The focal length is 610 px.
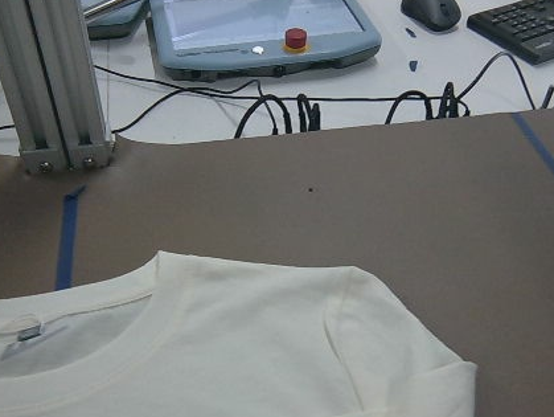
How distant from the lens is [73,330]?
38.7 cm

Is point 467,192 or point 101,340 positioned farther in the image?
point 467,192

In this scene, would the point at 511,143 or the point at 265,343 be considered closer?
the point at 265,343

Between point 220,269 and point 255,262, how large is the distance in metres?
0.03

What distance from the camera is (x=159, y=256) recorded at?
1.418 feet

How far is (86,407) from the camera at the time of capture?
350 mm

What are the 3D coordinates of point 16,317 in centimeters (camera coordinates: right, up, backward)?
(-16.6, -6.9, -39.6)

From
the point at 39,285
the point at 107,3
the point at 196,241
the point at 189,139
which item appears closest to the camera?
the point at 39,285

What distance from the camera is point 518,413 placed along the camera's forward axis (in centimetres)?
34.9

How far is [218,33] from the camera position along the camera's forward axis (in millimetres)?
850

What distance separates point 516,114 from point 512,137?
0.04 m

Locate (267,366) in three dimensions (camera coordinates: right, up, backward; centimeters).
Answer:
(-0.6, -9.6, -37.1)

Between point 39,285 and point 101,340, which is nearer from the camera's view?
point 101,340

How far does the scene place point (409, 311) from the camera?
0.40m

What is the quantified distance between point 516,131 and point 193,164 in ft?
0.96

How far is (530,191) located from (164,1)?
0.63m

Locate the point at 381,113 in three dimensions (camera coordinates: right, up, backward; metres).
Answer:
(0.130, 0.118, -0.765)

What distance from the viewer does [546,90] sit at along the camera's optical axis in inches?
31.87

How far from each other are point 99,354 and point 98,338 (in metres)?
0.01

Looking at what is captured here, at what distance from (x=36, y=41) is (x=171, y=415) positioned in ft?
0.88

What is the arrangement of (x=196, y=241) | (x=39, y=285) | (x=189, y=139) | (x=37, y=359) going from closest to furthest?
(x=37, y=359), (x=39, y=285), (x=196, y=241), (x=189, y=139)

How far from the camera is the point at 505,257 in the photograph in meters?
0.44

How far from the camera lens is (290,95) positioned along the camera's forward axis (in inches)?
31.13
